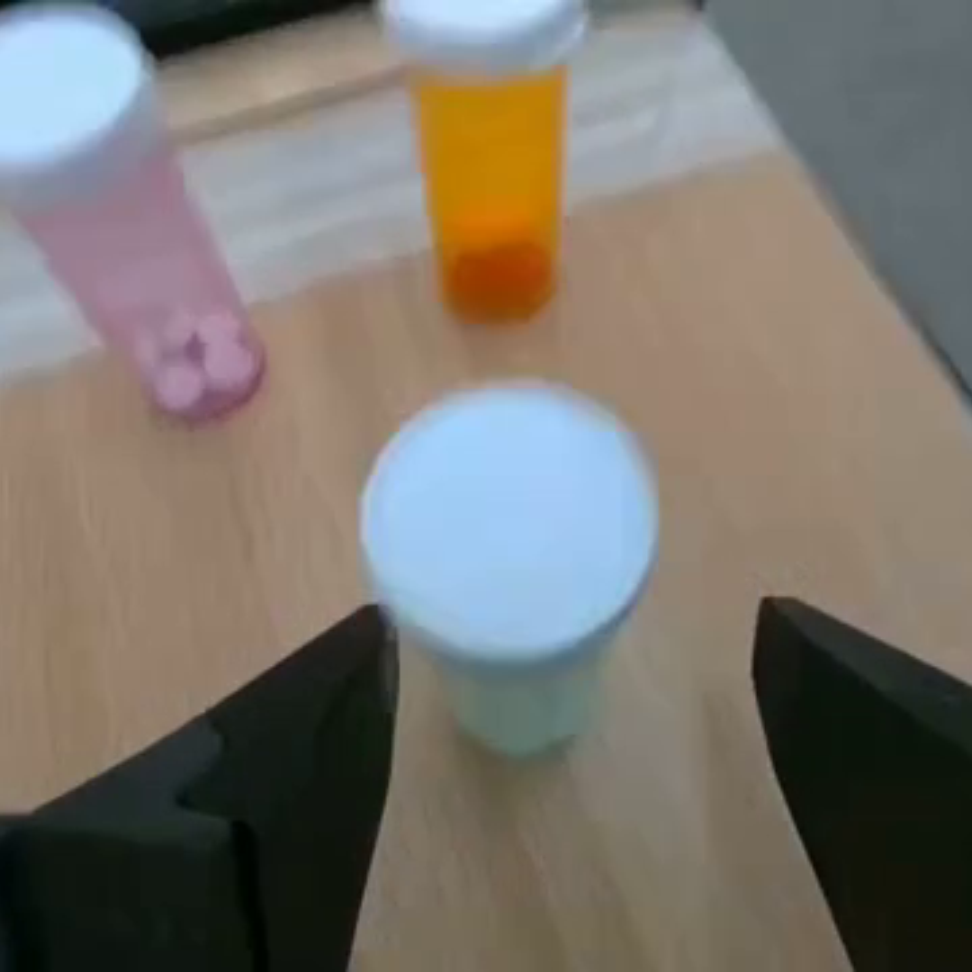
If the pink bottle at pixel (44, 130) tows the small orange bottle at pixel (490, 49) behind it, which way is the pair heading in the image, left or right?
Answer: Left.
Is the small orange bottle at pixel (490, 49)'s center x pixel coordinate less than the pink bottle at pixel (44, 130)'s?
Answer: No.
